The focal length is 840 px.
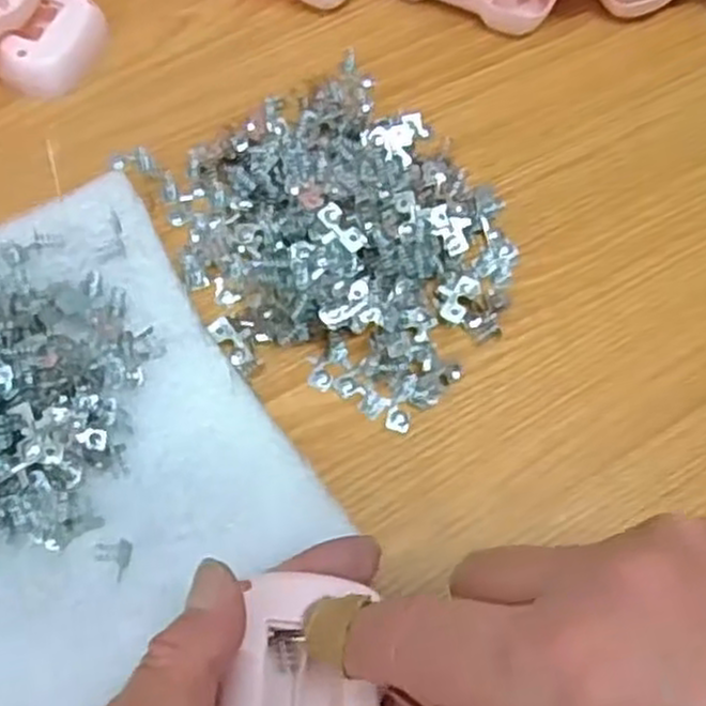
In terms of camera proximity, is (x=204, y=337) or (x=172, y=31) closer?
(x=204, y=337)

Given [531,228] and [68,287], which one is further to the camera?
[531,228]

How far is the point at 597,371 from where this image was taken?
1.100 feet

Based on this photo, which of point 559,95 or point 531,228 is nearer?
point 531,228

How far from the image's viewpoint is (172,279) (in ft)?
1.069

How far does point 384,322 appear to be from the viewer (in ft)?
1.052

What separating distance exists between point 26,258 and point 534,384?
0.204m

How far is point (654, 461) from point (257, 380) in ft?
0.507

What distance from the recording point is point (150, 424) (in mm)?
300

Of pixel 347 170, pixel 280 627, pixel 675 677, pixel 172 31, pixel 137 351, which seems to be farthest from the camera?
pixel 172 31

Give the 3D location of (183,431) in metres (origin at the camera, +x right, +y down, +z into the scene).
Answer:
(-0.061, 0.028, 0.301)

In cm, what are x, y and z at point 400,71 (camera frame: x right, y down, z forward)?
(2.2, -13.3, 39.7)

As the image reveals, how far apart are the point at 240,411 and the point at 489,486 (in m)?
0.096

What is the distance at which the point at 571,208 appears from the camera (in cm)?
37.0

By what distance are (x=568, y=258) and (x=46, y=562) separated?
0.236 metres

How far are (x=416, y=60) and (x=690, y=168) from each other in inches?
5.38

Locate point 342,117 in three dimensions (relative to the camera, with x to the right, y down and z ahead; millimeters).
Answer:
(-5, -103, 367)

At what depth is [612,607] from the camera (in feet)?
0.573

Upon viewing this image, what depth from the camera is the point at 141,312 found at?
317 mm

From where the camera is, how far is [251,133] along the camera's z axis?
351 mm

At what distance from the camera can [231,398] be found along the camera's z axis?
12.15 inches

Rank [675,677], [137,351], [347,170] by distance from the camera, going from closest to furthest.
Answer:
[675,677], [137,351], [347,170]

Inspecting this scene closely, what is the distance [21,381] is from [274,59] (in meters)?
0.200
